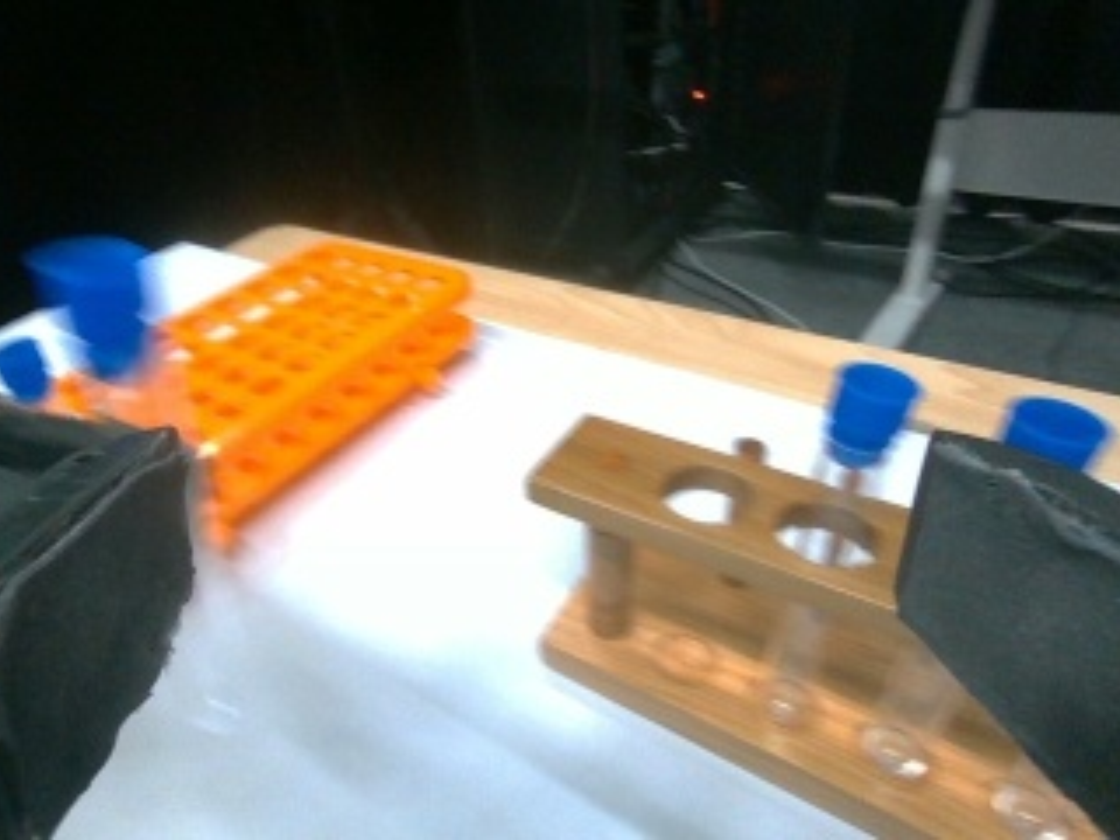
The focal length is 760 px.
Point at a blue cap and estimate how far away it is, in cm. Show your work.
Position in the image: (876, 393)
Opposite edges: (841, 459), (886, 368)
Span in pixels = √((886 - 841)² + (459 - 368)²) = 102 px
Physical span ≈ 2.1 cm
Distance = focal length · physical span / span in pixels = 760 · 2.1 / 102 = 15.6 cm
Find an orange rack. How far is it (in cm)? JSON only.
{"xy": [313, 344], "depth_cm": 36.6}
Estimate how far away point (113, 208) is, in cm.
123.1
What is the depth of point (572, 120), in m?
1.484
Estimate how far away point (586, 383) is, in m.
0.396
